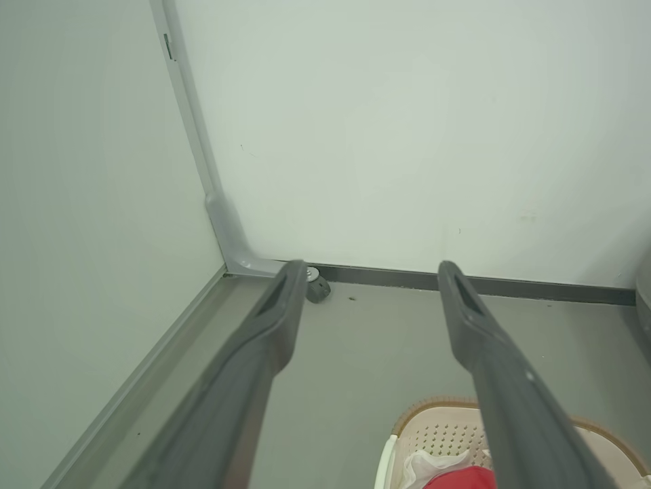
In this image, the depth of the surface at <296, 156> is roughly 67 centimetres.
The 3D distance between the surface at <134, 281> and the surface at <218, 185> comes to 27 centimetres.
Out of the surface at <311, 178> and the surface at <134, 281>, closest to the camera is the surface at <134, 281>.
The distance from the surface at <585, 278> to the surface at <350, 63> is 67 centimetres.
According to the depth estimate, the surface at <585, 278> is 66 centimetres from the camera.
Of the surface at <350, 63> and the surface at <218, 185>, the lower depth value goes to the surface at <350, 63>.
